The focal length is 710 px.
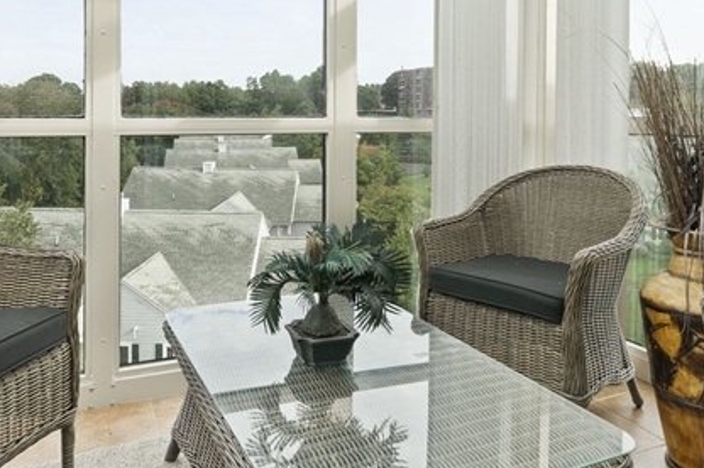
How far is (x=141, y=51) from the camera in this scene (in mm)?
2753

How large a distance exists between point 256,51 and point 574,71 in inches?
58.6

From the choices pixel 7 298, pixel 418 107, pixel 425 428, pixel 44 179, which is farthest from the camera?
pixel 418 107

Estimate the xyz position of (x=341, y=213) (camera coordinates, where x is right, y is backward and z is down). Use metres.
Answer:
(-0.06, -3.23, -0.12)

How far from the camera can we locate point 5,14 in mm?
2527

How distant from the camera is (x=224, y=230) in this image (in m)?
3.04

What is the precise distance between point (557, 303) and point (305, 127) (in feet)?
4.13

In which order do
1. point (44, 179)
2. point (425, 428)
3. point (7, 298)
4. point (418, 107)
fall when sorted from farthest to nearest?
point (418, 107) > point (44, 179) > point (7, 298) > point (425, 428)

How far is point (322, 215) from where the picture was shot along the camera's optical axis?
3209mm

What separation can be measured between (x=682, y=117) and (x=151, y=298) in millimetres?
2113

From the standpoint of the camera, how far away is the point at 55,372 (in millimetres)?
2195

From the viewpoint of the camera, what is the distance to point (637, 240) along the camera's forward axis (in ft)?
8.35

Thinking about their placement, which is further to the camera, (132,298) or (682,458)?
(132,298)

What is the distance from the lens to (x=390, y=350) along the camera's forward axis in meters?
2.02

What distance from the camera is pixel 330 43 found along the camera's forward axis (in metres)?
3.08

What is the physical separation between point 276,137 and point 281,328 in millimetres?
1158

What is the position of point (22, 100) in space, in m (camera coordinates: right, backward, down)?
(-1.27, -2.61, -0.52)

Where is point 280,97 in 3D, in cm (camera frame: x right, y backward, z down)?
(-32, -304, -62)

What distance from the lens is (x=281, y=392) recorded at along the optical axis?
1.73 metres

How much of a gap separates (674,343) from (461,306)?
0.75 meters

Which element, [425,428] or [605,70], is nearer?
[425,428]

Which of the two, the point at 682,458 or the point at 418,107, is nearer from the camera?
the point at 682,458

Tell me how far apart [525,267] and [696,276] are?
0.63 metres
